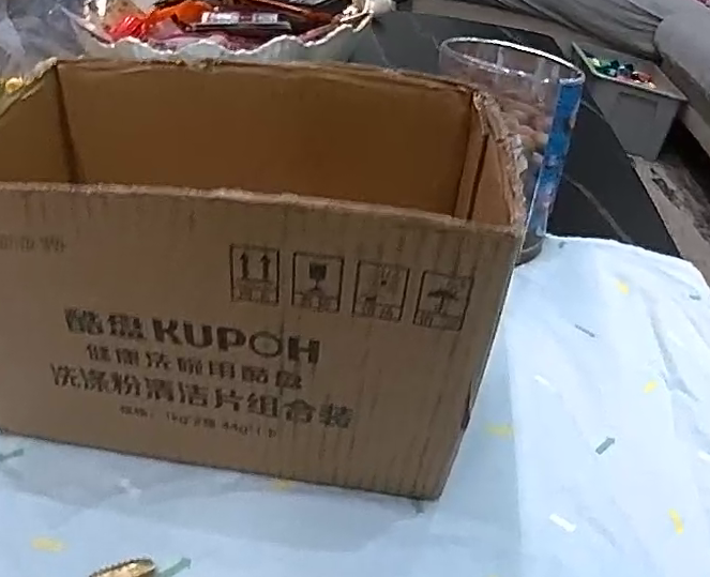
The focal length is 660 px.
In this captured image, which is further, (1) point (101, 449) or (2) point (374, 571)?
(1) point (101, 449)

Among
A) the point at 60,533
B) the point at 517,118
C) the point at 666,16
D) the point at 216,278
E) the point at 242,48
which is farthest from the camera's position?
the point at 666,16

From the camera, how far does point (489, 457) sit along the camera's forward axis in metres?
0.324

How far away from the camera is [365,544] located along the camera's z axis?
0.909ft

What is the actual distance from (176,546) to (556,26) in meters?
1.913

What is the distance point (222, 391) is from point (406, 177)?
159 millimetres

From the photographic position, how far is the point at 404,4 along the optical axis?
195.4 cm

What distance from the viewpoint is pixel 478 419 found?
1.128ft

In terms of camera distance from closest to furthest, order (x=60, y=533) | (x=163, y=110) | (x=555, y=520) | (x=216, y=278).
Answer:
1. (x=216, y=278)
2. (x=60, y=533)
3. (x=555, y=520)
4. (x=163, y=110)

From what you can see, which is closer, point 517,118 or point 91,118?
point 91,118

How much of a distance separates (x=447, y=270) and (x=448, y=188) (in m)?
0.150

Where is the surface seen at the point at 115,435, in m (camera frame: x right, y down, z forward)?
(-0.114, 0.067, 0.293)

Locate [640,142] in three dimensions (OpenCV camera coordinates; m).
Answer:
(0.777, -0.431, 1.674)

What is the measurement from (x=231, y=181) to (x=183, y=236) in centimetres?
15.6

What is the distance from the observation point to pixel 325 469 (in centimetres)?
29.0

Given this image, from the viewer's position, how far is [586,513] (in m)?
0.300

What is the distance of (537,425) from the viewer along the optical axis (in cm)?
34.5

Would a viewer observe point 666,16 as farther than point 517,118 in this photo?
Yes

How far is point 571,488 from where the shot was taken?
31.2 centimetres

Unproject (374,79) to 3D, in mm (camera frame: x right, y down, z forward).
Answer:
(11, -108, 327)

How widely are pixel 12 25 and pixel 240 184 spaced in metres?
0.381

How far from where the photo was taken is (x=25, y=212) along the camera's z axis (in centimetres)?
21.7

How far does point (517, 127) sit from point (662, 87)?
1.518 meters
